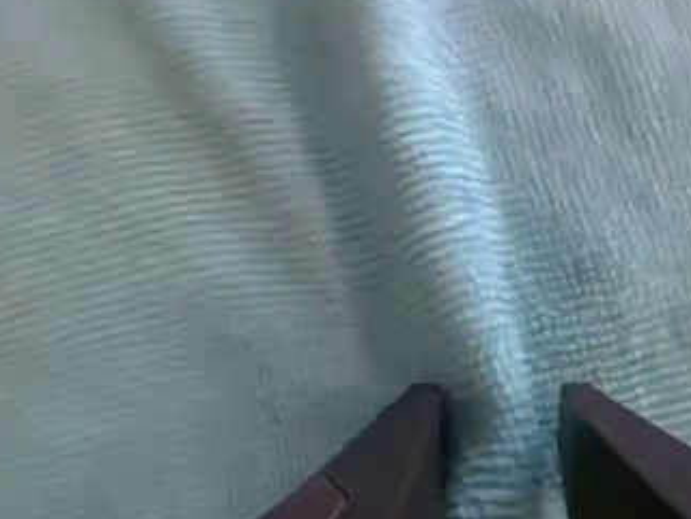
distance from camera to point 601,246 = 0.115 m
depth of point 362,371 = 0.119 m
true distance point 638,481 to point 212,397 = 0.076 m
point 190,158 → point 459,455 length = 0.072 m
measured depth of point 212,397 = 0.124 m
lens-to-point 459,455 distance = 0.109 m
